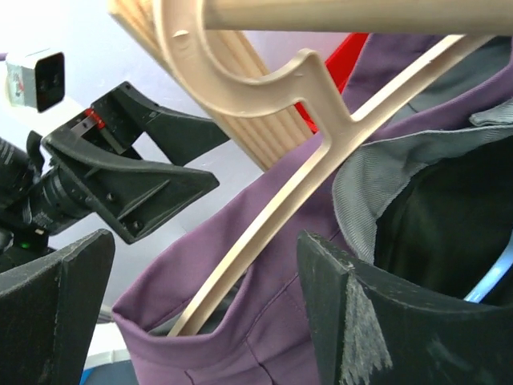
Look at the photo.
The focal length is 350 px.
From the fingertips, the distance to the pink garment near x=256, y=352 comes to 4.4 in.
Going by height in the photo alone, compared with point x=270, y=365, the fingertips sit higher.
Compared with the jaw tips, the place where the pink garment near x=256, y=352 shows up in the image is lower.
